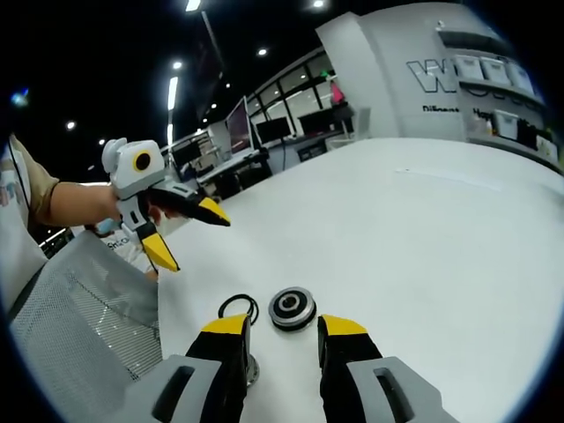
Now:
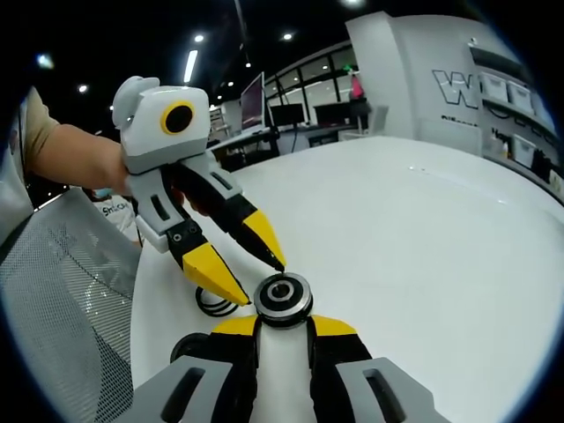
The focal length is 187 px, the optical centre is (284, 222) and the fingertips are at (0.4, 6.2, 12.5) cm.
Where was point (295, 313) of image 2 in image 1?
[305, 318]
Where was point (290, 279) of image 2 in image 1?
[296, 292]
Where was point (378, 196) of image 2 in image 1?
[367, 204]
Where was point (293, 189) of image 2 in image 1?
[287, 208]
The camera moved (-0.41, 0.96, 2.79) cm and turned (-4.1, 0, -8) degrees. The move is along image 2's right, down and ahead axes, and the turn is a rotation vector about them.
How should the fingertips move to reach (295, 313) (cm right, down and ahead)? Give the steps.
In image 1: (305, 318)
Lens distortion: small
Corrected for the turn = (305, 318) rotated by (4.1, 0, 8) degrees = (292, 304)
Shift in y = 304 - 313 = -9 px, too small to triangulate
Depth: about 11.1 cm
Right of the camera: about 0.7 cm
Down from the camera: about 5.9 cm
From the fingertips = (right, down, depth) - fingertips = (0.7, 5.9, 11.1) - (0.4, 6.2, 12.5) = (0.3, -0.3, -1.4) cm
Is that point where the fingertips would close? yes
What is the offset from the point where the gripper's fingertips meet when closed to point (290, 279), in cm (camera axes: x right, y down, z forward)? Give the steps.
In image 1: (296, 292)
Lens distortion: small
Corrected for the turn = (296, 292) rotated by (4.1, 0, 8) degrees = (287, 278)
Shift in x = 287 - 290 = -3 px, too small to triangulate
Depth: about 13.1 cm
Right of the camera: about 0.4 cm
Down from the camera: about 4.2 cm
From the fingertips = (right, down, depth) - fingertips = (0.4, 4.2, 13.1) - (0.4, 6.2, 12.5) = (0.0, -2.0, 0.6) cm
Is that point where the fingertips would close? no
